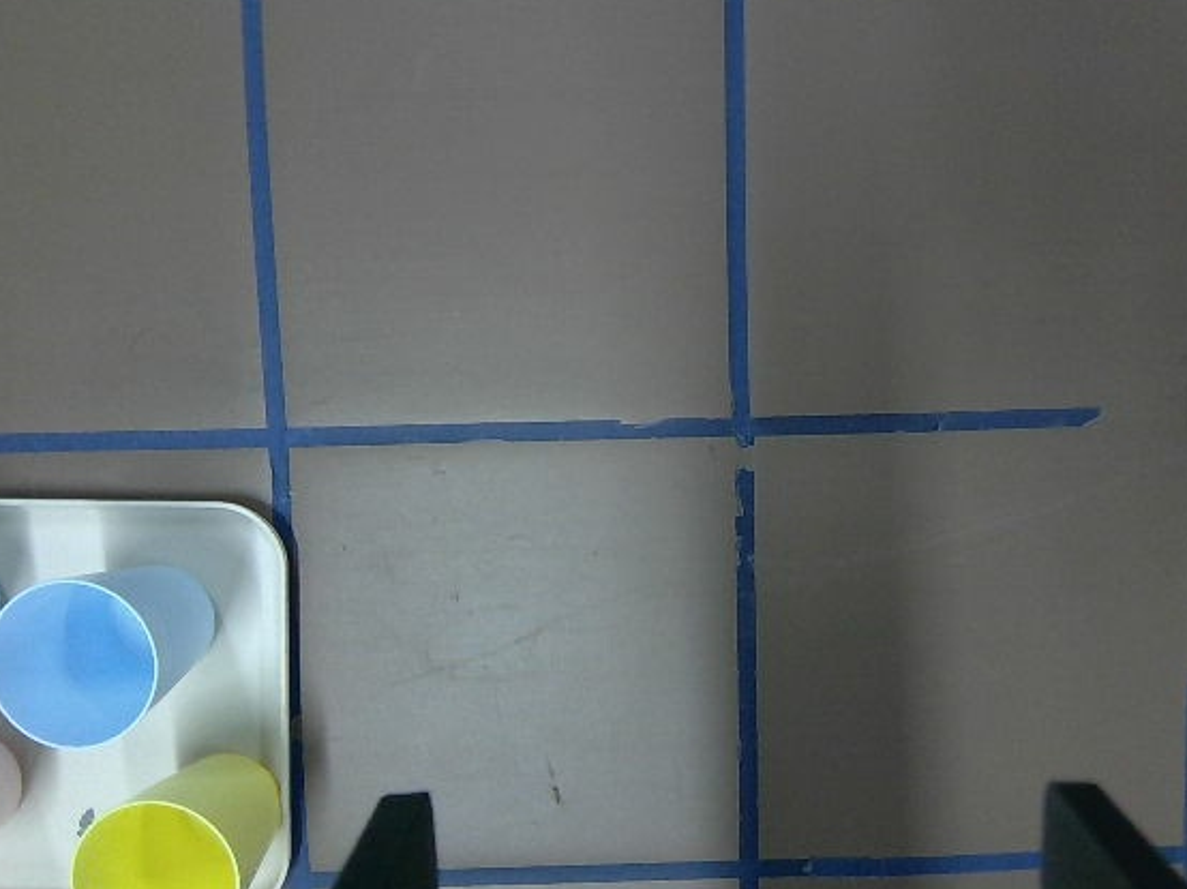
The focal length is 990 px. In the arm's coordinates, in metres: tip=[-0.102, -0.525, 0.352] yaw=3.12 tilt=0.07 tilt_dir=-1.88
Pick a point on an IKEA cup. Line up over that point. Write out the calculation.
IKEA cup: pixel (91, 650)
Going straight down, the gripper lands at: (673, 531)
Gap right in the image ≈ -0.285 m
Gap up in the image ≈ -0.048 m
Image right, in the arm's axes = (cos(yaw), sin(yaw)) = (cos(3.12), sin(3.12)) = (-1.000, 0.022)
Image up, in the arm's axes = (-sin(yaw), cos(yaw)) = (-0.022, -1.000)
Move = gap right × image right + gap up × image up = -0.285 × (-1.000, 0.022) + (-0.048) × (-0.022, -1.000) = (0.286, 0.042) m
Target = tip + move = (-0.102, -0.525) + (0.286, 0.042) = (0.184, -0.483) m
Length of the move = √(0.286² + 0.042²) = 0.289 m
Lined up before the move (within 0.02 m)? 0.289 ≥ 0.02, so no
